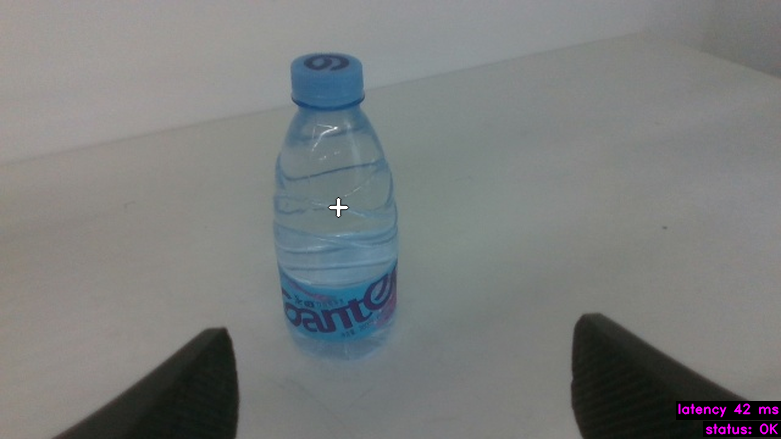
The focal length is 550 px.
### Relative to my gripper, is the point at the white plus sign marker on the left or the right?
left

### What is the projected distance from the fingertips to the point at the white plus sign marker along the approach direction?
14.1 centimetres

